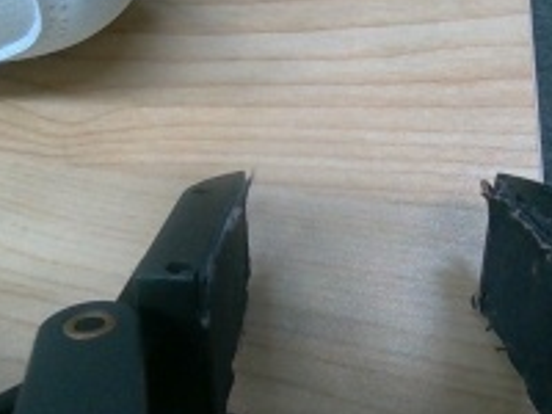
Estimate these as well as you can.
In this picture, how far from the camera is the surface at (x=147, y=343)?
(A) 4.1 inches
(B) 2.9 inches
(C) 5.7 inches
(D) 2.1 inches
(B) 2.9 inches
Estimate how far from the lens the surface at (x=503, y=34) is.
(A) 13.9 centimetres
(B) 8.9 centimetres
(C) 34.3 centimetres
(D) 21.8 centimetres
(A) 13.9 centimetres
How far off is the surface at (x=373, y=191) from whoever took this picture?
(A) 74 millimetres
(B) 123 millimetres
(B) 123 millimetres
